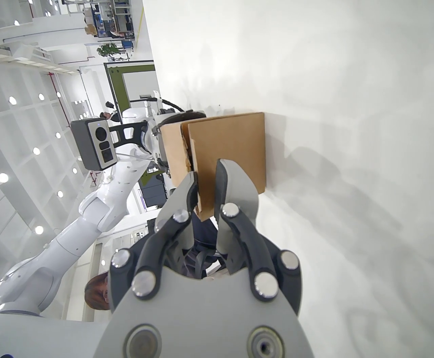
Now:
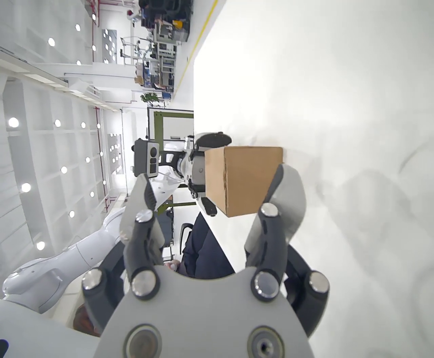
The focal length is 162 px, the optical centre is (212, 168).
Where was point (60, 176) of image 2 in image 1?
[35, 158]
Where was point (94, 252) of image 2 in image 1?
[77, 242]
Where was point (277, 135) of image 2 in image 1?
[255, 90]
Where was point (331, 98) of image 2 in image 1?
[344, 19]
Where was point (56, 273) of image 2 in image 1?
[45, 270]
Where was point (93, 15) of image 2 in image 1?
out of view
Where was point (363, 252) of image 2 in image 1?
[373, 262]
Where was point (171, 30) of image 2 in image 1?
out of view
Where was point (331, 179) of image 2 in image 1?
[335, 162]
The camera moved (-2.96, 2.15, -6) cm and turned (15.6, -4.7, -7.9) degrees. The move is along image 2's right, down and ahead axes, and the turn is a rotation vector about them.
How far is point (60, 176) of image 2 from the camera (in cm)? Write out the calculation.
Same point in image 1: (35, 158)
Lens distortion: too large to triangulate
Depth by eye: about 454.5 cm
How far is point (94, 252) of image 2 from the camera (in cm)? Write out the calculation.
Same point in image 1: (77, 242)
Lens distortion: too large to triangulate
Depth by eye: about 45.2 cm
